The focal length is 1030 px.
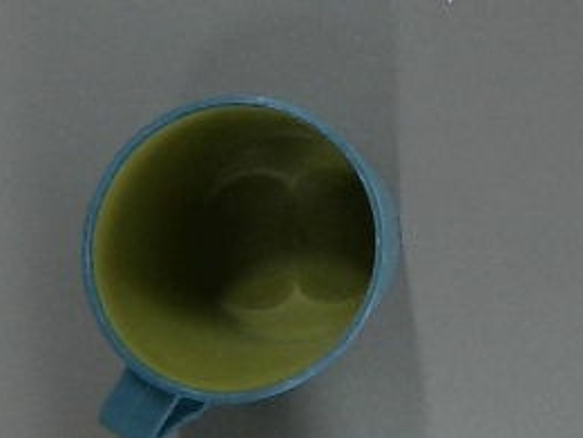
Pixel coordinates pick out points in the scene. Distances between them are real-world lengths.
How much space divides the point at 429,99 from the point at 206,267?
100 millimetres

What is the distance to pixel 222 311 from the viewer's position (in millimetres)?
378

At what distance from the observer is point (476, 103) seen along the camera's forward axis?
366 mm

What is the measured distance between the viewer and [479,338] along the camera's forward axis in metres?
0.366

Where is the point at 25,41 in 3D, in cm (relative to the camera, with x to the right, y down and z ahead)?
(-9.6, -6.6, 39.6)

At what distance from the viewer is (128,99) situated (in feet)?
1.277

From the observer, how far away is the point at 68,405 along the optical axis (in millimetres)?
393

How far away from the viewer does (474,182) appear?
1.202 feet

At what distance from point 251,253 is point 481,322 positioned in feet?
0.283

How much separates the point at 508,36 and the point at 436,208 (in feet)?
0.222

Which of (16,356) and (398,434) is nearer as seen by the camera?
(398,434)

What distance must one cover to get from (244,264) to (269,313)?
0.020 meters

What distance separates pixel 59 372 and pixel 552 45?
213mm

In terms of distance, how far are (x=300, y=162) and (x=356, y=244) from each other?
0.036m

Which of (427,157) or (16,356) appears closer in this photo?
(427,157)

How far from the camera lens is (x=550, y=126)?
36.1 centimetres

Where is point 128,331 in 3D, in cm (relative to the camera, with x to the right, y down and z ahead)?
(-4.5, 3.1, 30.2)

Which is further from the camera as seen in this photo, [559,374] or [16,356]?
[16,356]

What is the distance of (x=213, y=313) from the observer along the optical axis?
0.376 meters

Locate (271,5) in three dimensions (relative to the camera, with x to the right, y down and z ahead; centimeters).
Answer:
(-0.7, -7.8, 38.0)

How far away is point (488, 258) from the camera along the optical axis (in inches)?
14.39
